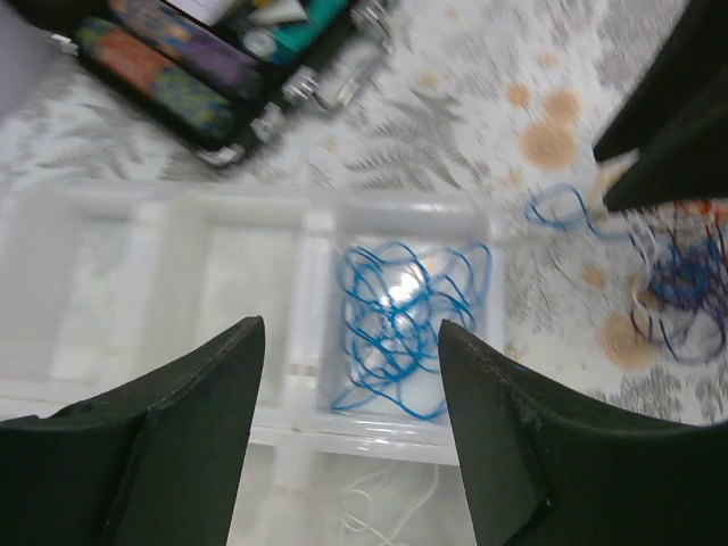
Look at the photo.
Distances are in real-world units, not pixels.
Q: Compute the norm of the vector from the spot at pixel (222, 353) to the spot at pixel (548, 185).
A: 339 mm
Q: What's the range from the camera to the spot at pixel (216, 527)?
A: 104 mm
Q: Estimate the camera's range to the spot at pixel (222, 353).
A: 109 mm
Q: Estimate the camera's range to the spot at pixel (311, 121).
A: 407 mm
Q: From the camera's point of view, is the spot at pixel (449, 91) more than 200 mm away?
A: Yes
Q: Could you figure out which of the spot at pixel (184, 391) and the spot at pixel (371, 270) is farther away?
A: The spot at pixel (371, 270)
